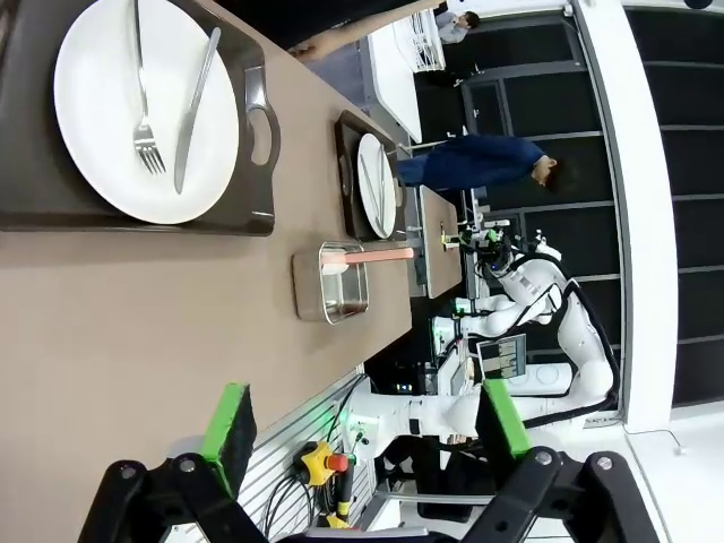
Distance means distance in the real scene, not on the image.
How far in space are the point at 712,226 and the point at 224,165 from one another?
4.830m

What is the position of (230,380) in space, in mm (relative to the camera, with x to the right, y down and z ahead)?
(-157, 124, 468)

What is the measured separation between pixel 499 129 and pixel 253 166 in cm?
438.2

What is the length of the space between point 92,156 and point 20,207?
7.8 centimetres

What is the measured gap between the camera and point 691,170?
128.18 inches

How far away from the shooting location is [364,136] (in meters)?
0.937

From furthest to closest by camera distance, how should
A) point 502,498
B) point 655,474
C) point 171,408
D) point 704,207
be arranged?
point 704,207 → point 655,474 → point 171,408 → point 502,498

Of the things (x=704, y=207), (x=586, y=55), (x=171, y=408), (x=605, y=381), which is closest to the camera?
(x=171, y=408)

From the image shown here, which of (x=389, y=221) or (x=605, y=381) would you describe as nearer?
(x=605, y=381)

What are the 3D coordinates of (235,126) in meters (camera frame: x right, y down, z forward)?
(-0.155, -0.188, 0.471)

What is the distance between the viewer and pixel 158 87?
0.360 m

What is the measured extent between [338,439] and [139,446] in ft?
2.518

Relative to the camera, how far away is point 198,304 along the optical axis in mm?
432

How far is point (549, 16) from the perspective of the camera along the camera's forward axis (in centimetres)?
384.0

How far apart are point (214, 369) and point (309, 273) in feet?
0.699

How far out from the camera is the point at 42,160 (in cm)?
25.0

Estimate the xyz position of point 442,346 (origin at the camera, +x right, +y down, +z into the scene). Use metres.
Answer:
(0.450, 0.378, 2.207)

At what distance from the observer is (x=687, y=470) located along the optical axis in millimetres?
2565

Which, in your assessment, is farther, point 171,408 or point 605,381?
point 605,381

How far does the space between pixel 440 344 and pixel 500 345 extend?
838 millimetres

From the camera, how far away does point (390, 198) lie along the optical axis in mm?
1097

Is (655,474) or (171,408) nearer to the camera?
(171,408)

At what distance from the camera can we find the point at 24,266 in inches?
9.49
